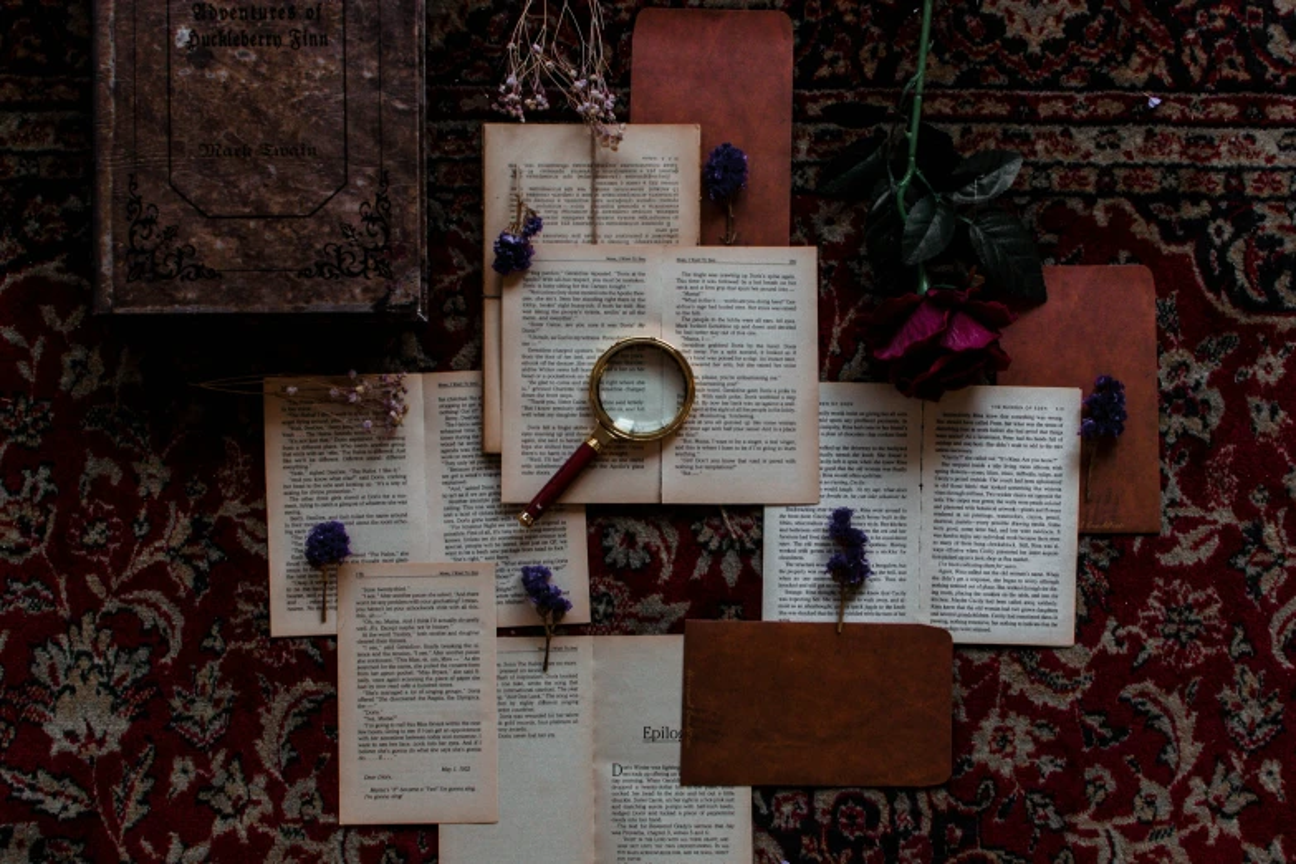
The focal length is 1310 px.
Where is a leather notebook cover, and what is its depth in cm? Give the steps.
Position in the image: (816, 704)
Edges: (684, 704), (952, 704)
Apparent size = 952 − 684 = 268 px
True size ≈ 17.8 cm
Depth = focal length × true size / apparent size = 1310 × 17.8 / 268 = 87.0 cm
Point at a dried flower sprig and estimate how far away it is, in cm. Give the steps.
Position in the image: (333, 396)
Edges: (196, 384), (408, 406)
Apparent size = √((408 − 196)² + (406 − 384)²) = 213 px
True size ≈ 14.1 cm
Depth = focal length × true size / apparent size = 1310 × 14.1 / 213 = 86.7 cm
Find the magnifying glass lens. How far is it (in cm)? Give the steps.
Position in the image: (643, 389)
Edges: (628, 434), (656, 348)
Apparent size = √((656 − 628)² + (434 − 348)²) = 90 px
True size ≈ 6.0 cm
Depth = focal length × true size / apparent size = 1310 × 6.0 / 90 = 87.3 cm
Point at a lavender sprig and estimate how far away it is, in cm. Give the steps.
Position in the image: (1101, 421)
Edges: (1084, 500), (1111, 376)
Apparent size = √((1111 − 1084)² + (500 − 376)²) = 127 px
True size ≈ 8.3 cm
Depth = focal length × true size / apparent size = 1310 × 8.3 / 127 = 85.6 cm
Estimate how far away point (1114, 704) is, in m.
0.879
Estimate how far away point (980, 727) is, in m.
0.877
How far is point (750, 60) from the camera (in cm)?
86.9
